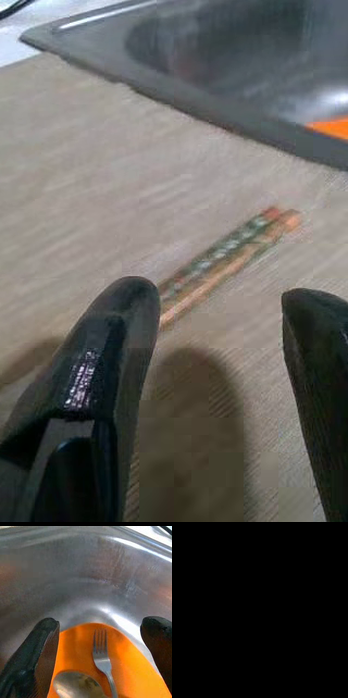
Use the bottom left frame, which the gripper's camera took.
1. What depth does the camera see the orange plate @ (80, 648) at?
21.1 centimeters
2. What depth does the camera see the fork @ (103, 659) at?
20.6 centimeters
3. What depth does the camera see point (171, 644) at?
6.9 centimeters
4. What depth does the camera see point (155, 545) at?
23.5 centimeters
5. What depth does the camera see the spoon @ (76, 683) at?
17.3 centimeters
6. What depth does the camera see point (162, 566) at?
23.1 centimeters
